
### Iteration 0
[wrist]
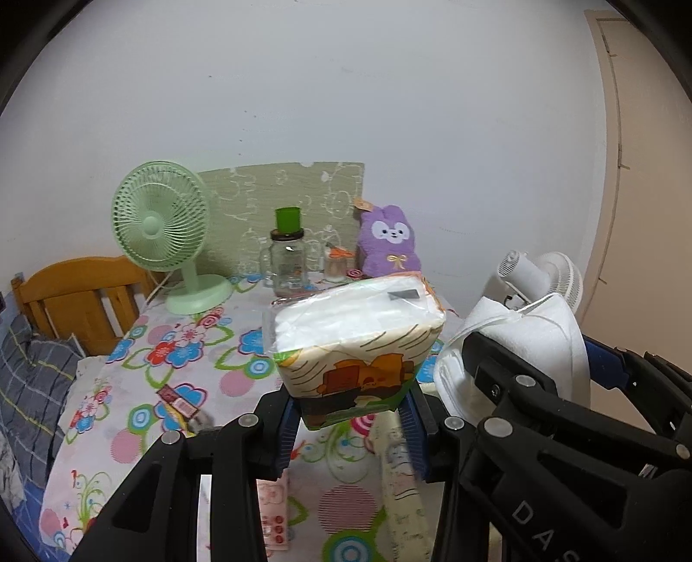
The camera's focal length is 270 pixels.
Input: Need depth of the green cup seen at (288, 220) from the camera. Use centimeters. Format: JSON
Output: {"result_cm": 50.1}
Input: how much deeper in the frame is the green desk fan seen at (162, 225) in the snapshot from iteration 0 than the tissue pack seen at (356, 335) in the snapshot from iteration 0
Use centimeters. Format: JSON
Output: {"result_cm": 29.1}
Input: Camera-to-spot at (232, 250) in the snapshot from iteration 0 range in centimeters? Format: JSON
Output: {"result_cm": 63.5}

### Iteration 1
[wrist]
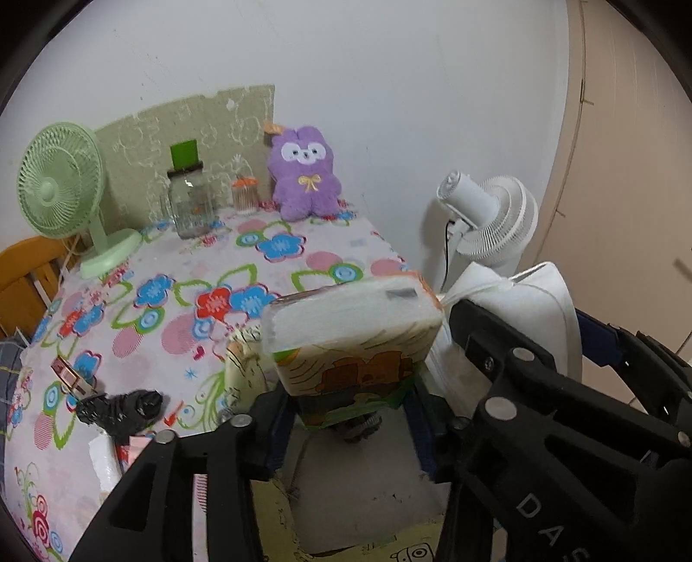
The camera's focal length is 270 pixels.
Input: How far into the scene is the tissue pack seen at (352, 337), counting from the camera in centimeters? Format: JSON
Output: {"result_cm": 7.0}
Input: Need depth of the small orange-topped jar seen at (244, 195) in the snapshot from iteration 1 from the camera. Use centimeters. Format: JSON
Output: {"result_cm": 48.6}
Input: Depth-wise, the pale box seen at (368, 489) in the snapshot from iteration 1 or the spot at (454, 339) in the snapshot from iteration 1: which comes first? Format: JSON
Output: {"result": "spot at (454, 339) in the snapshot from iteration 1"}
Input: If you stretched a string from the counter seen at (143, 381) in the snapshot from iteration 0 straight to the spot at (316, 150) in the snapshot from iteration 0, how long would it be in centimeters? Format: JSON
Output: {"result_cm": 59.7}
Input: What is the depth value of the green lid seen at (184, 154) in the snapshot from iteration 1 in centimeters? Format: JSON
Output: {"result_cm": 34.6}
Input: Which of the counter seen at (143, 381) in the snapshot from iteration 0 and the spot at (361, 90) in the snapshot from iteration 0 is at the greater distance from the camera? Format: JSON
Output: {"result": "spot at (361, 90) in the snapshot from iteration 0"}
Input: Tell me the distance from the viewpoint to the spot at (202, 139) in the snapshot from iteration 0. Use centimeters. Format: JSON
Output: {"result_cm": 48.0}
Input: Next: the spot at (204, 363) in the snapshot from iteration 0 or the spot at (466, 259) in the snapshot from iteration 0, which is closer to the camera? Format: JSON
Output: {"result": "spot at (204, 363) in the snapshot from iteration 0"}
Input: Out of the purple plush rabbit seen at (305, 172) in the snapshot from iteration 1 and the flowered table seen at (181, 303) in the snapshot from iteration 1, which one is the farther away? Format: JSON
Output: {"result": "purple plush rabbit"}
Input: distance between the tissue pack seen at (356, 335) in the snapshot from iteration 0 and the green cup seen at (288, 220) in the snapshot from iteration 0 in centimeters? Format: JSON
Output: {"result_cm": 47.9}
